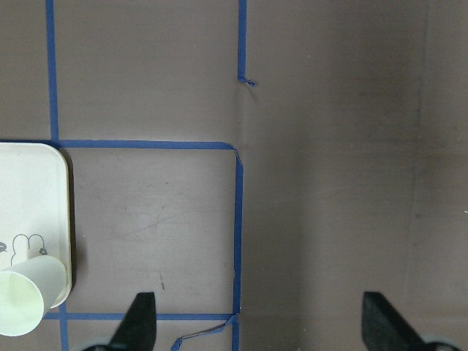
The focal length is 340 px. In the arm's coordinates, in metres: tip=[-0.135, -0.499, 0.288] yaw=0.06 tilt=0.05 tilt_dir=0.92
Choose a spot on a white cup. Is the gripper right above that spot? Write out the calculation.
White cup: pixel (33, 283)
Where the gripper would land: (239, 203)
Offset right in the image ≈ -0.237 m
Offset up in the image ≈ -0.073 m
Image right, in the arm's axes = (cos(yaw), sin(yaw)) = (cos(0.06), sin(0.06)) = (0.998, 0.060)
Image up, in the arm's axes = (-sin(yaw), cos(yaw)) = (-0.060, 0.998)
Move = offset right × image right + offset up × image up = -0.237 × (0.998, 0.060) + (-0.073) × (-0.060, 0.998) = (-0.232, -0.087) m
Goal = tip + move = (-0.135, -0.499) + (-0.232, -0.087) = (-0.367, -0.586) m
Distance to move = √((-0.232)² + (-0.087)²) = 0.248 m
Lined up (within 0.02 m)? 0.248 ≥ 0.02, so no
